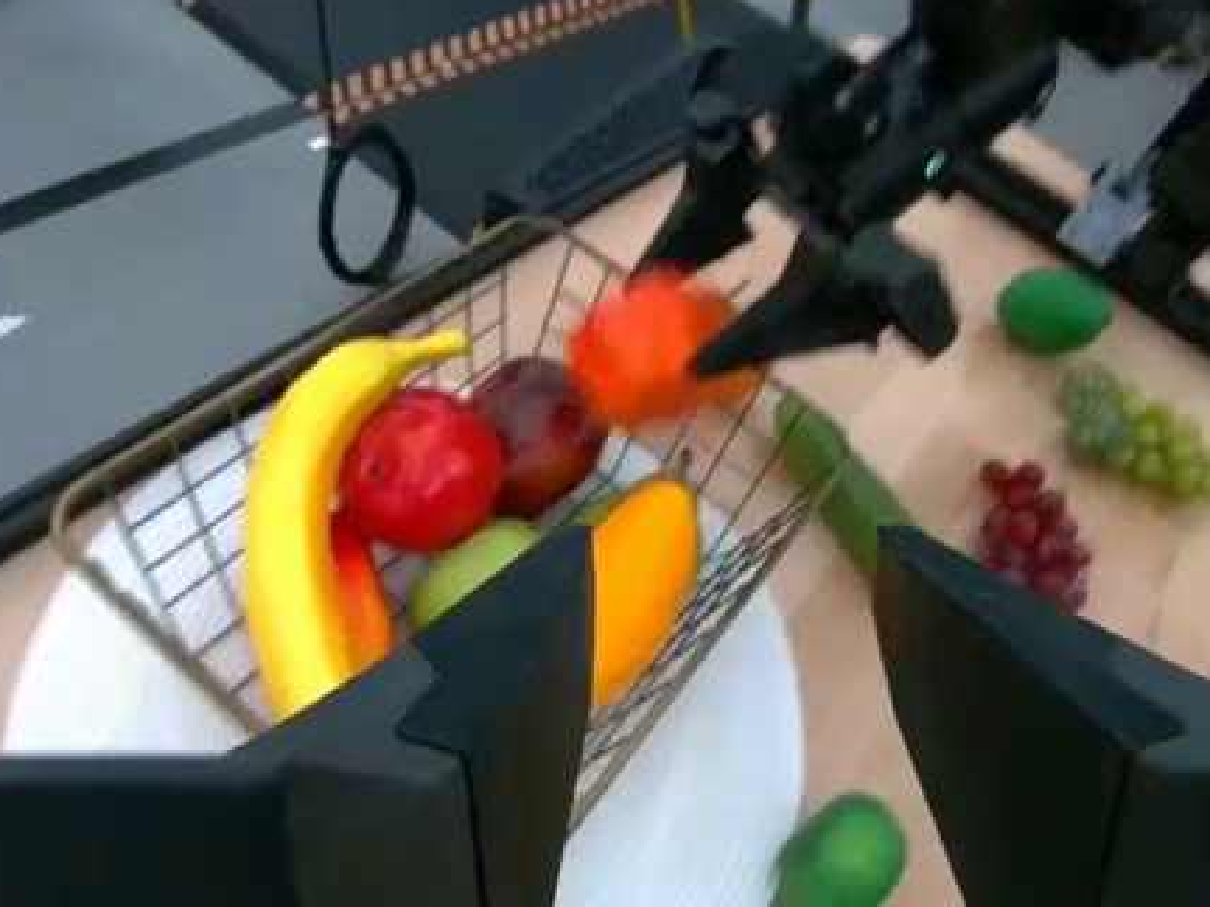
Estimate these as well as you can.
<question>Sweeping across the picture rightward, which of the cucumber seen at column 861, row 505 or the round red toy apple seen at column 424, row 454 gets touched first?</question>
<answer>the round red toy apple</answer>
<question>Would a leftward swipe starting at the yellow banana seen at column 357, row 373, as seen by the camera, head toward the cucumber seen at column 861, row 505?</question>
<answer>no</answer>
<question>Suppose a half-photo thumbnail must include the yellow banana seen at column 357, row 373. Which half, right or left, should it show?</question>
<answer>left</answer>
